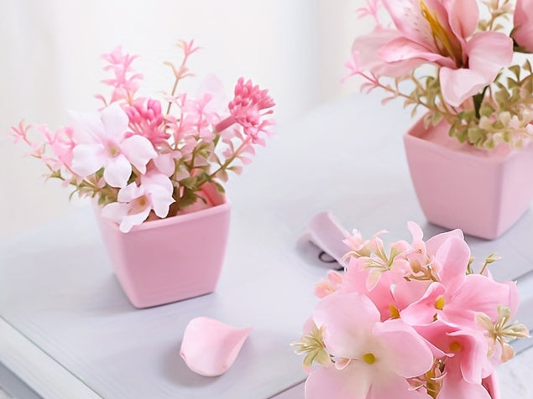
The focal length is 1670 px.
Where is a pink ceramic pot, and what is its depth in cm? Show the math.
Location: (471, 180)
Opposite edges: (409, 162), (531, 199)
Size in pixels = sqrt((531 - 409)**2 + (199 - 162)**2) = 127 px
True size ~ 6.6 cm
Distance from the camera = focal length * true size / size in pixels = 1670 * 6.6 / 127 = 86.8 cm
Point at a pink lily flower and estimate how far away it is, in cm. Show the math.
Location: (438, 37)
Opposite edges: (383, 3), (509, 62)
Size in pixels = sqrt((509 - 383)**2 + (62 - 3)**2) = 139 px
True size ~ 6.7 cm
Distance from the camera = focal length * true size / size in pixels = 1670 * 6.7 / 139 = 80.5 cm
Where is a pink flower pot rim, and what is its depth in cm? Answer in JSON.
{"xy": [465, 147], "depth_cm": 85.9}
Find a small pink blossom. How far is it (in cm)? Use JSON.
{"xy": [368, 368], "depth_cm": 70.7}
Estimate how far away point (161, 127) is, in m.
0.782
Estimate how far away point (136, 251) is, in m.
0.800
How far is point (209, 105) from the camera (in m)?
0.784
